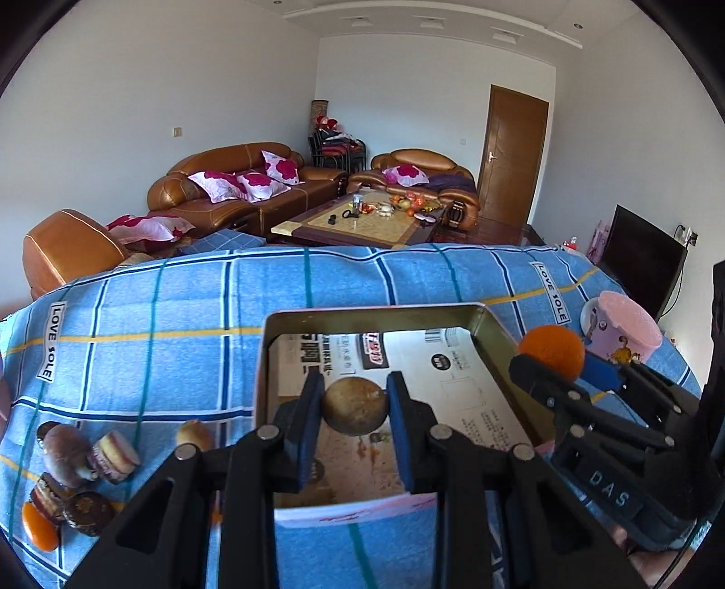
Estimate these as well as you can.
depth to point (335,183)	2.99 m
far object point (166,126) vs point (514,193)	point (514,193)
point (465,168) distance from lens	3.43 m
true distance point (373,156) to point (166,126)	2.95 m
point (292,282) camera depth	0.26 m
